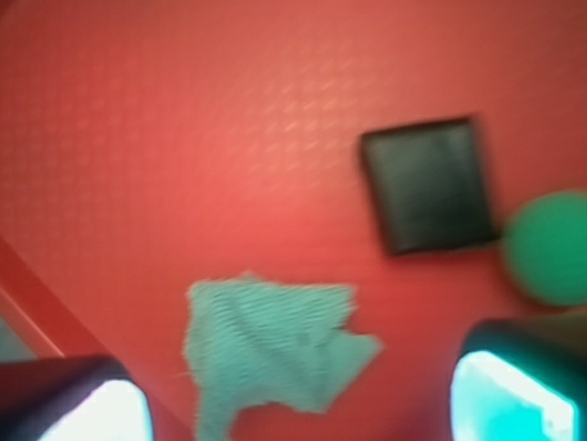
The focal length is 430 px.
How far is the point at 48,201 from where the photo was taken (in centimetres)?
18.9

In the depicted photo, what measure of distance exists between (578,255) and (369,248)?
7.4 centimetres

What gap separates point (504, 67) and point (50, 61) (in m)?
0.198

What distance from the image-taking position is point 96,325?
0.185 m

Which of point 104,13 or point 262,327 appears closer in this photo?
point 262,327

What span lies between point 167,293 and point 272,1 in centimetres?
13.2

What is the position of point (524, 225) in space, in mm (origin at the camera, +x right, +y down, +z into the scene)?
(80, 2, 143)

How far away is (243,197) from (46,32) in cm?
12.2

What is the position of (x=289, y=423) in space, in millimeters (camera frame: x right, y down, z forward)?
(-2, 84, 172)

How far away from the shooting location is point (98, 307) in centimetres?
18.5

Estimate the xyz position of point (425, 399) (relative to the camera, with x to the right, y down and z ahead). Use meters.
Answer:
(0.054, 0.072, 0.167)

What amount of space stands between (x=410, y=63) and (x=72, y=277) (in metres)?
0.172

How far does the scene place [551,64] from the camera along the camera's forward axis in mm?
165

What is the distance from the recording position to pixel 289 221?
0.176 metres

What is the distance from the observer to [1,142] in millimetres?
193

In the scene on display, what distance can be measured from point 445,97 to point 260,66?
0.077 m

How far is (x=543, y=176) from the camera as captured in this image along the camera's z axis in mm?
164

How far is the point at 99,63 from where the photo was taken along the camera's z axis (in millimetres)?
188

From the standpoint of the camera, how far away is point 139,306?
183 millimetres
